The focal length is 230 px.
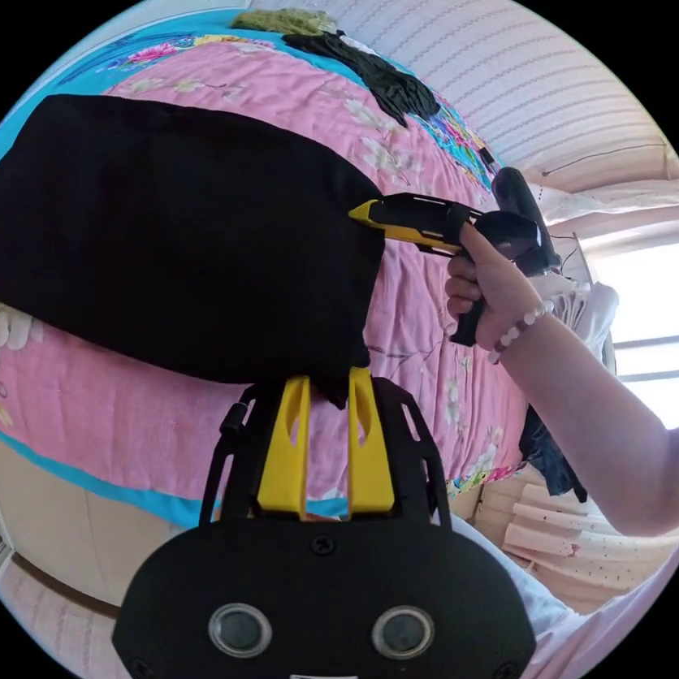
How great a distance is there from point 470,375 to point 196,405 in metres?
0.423

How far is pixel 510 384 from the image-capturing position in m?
0.479

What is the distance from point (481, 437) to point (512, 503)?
194.8 centimetres

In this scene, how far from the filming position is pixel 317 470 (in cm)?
21.1

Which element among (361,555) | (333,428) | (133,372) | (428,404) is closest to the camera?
(361,555)

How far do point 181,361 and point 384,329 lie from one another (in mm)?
218

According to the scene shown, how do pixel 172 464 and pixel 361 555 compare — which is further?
pixel 172 464

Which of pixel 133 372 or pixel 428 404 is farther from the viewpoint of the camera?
pixel 428 404

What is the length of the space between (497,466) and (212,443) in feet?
2.113

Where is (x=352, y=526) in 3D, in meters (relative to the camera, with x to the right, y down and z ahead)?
(0.004, 0.046, 0.045)

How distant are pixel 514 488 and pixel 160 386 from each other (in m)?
2.420

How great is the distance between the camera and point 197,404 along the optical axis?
165 mm

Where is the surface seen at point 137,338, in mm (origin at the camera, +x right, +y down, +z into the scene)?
(-153, -5, 134)

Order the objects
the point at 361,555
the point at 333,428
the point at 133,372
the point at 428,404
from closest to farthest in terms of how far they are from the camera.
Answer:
the point at 361,555 → the point at 133,372 → the point at 333,428 → the point at 428,404

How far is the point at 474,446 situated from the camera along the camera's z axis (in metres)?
0.365

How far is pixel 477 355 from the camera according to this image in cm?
40.2

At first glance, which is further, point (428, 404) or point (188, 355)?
point (428, 404)

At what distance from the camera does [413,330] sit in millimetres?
308

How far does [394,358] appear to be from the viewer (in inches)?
11.03

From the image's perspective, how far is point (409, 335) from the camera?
0.302m

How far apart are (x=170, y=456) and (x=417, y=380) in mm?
298

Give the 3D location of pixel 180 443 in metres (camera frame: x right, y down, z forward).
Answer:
(-0.136, 0.086, 0.154)

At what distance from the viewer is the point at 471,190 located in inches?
21.71
